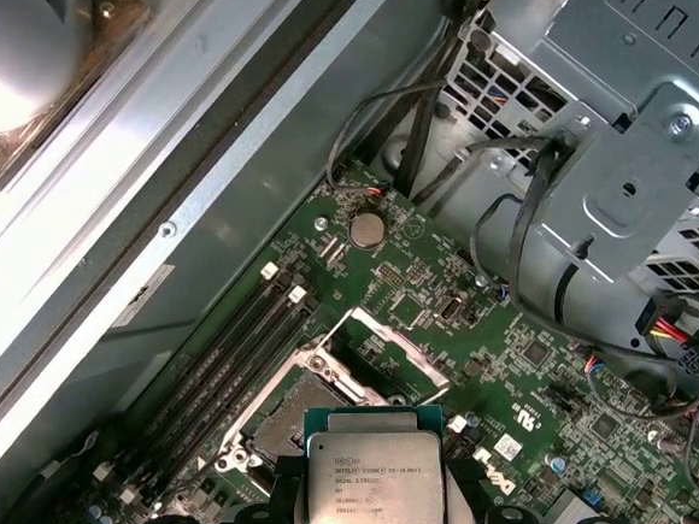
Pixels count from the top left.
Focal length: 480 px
Q: Which one is less deep in the scene, pixel 471,37 or pixel 147,221?
1: pixel 147,221
2: pixel 471,37
A: 1
Q: At what distance from the camera does pixel 524,483 appear?
1: 169 millimetres
2: 276 millimetres
3: 103 millimetres
A: 2
Q: Tell me the distance from the camera to pixel 141,366.
1: 1833 millimetres
2: 259 millimetres
3: 498 millimetres
4: 955 millimetres
A: 2
Q: Please tell me the depth of pixel 10,42 as seen from the camera.
1: 533 millimetres
2: 265 millimetres
3: 2148 millimetres
4: 1070 millimetres
A: 2
Q: How far is pixel 454,369 from me, looking through this camera?
1: 496 millimetres
2: 280 millimetres
3: 878 millimetres
4: 1556 millimetres
A: 2
Q: From the camera, how far is pixel 98,1?
1: 76 millimetres
2: 121 millimetres
3: 303 millimetres
4: 191 millimetres
A: 3
Q: Please compute the straight-line distance between pixel 141,366 and pixel 524,483.
1: 50 millimetres
2: 108 millimetres
3: 24 millimetres
4: 230 millimetres
A: 4
